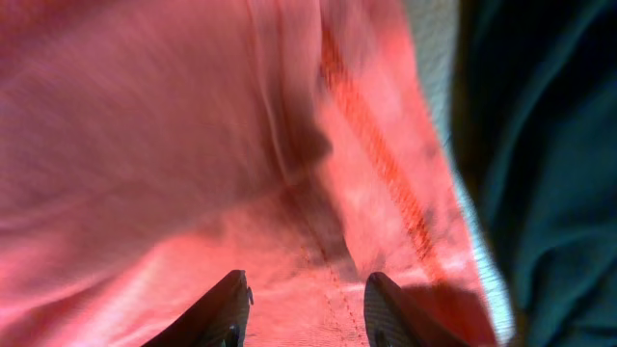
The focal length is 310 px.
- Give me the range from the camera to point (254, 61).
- 8.9 cm
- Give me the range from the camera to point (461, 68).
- 8.5 cm
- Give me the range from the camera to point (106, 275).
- 12.6 cm
